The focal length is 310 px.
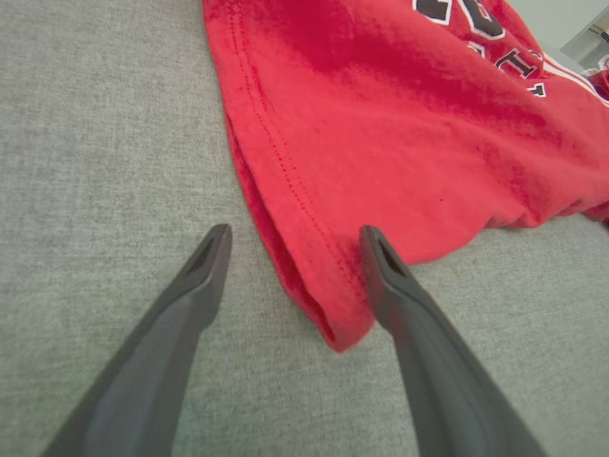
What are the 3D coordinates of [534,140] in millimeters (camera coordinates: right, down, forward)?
(140, -54, 192)

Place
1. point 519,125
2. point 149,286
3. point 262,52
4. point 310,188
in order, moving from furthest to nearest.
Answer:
point 519,125 → point 262,52 → point 310,188 → point 149,286

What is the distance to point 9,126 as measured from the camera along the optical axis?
0.305ft

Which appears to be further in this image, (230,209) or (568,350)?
(568,350)

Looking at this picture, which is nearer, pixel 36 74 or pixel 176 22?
pixel 36 74

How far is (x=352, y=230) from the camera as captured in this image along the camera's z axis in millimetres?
124

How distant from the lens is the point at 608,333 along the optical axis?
0.583ft

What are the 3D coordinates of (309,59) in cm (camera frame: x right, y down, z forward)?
(0.3, -8.7, 15.7)

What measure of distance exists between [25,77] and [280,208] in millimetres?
105

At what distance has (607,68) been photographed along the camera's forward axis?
34.6 cm

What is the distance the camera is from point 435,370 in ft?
0.209

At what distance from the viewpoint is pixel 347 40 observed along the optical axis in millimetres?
152

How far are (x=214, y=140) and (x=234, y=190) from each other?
23 mm

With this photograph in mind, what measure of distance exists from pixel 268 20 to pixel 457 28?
0.128 m

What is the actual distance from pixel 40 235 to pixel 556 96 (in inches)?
14.42

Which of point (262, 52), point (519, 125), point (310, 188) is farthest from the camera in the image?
point (519, 125)

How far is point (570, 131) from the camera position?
0.643ft

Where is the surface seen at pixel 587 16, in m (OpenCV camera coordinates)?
(0.788, -0.587, 0.836)

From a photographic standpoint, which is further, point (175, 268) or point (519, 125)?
point (519, 125)

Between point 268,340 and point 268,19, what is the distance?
0.481ft

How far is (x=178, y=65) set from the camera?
0.130m

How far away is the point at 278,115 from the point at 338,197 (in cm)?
4.7

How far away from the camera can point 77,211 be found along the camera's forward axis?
0.302 feet
